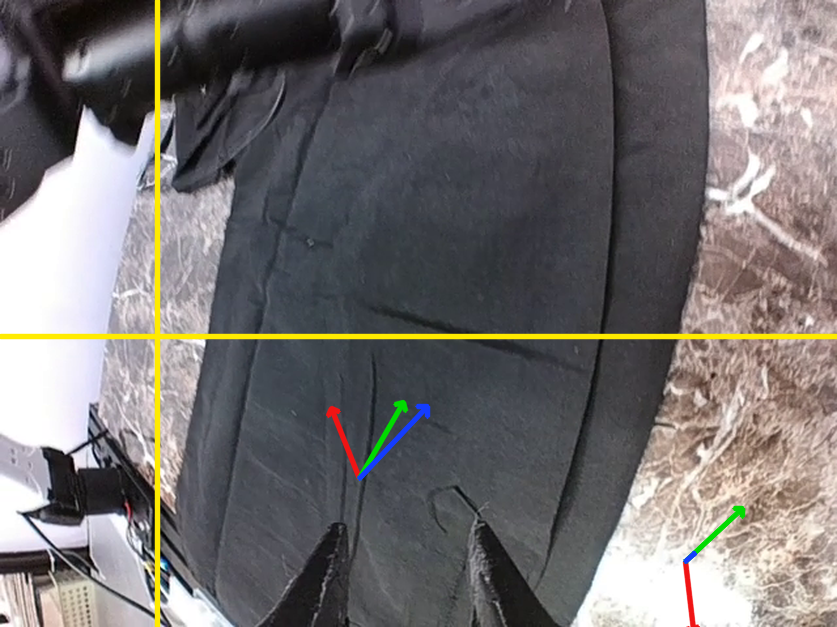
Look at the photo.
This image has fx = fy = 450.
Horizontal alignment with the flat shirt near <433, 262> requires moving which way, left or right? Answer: right
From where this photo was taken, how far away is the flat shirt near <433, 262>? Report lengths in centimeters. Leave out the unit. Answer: 24.3
